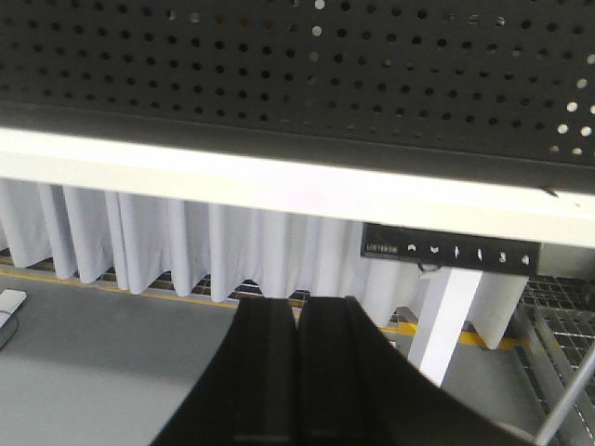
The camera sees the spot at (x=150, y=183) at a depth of 35.1 centimeters.
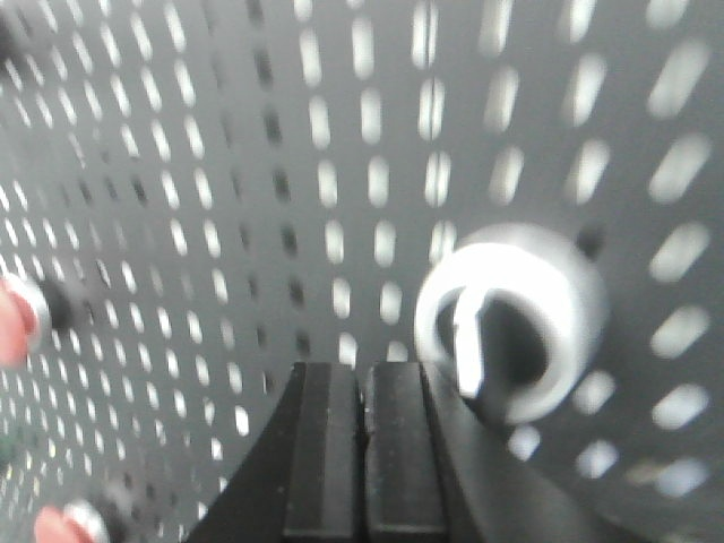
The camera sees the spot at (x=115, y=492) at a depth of 25.1 centimeters.
